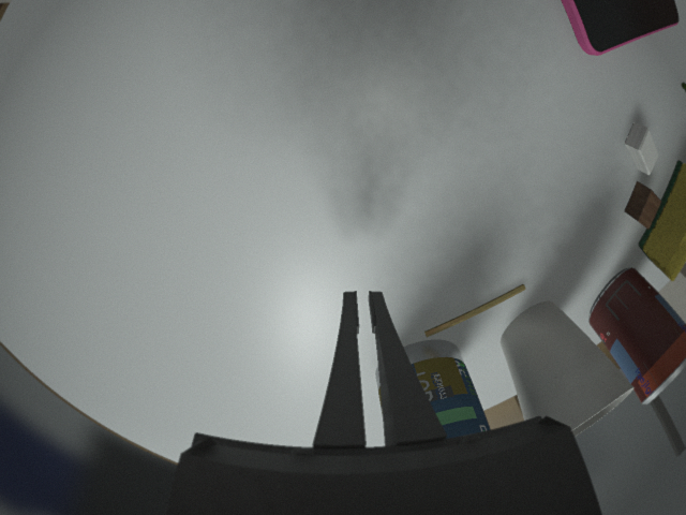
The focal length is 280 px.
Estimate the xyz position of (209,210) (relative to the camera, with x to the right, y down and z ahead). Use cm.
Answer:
(-5.9, -2.1, 11.1)

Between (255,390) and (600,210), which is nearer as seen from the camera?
(600,210)

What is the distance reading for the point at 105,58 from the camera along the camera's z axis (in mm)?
64

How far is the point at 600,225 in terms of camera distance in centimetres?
13.1

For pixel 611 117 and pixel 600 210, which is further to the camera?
pixel 600 210

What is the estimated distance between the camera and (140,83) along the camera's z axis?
0.075 m

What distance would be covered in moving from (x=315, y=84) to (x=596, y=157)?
15.7 cm

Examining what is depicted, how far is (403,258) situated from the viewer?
0.437ft

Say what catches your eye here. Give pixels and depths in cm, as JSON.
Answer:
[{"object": "block", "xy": [635, 151], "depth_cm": 9.2}, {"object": "cup", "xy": [560, 369], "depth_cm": 12.0}, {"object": "can", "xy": [629, 332], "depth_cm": 13.1}]

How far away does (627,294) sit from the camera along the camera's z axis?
0.143 meters

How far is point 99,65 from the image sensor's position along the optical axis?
6.5cm

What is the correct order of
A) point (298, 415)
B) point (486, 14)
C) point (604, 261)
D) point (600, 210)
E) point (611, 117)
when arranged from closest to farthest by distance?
point (486, 14) → point (611, 117) → point (600, 210) → point (604, 261) → point (298, 415)

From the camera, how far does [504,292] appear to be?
0.155 m

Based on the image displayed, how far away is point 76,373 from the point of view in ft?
0.643

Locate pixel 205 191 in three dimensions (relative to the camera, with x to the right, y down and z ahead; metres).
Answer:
(-0.059, -0.028, 0.106)

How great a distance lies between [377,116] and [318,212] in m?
0.047

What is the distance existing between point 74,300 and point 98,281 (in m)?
0.047

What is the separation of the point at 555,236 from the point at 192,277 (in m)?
0.210
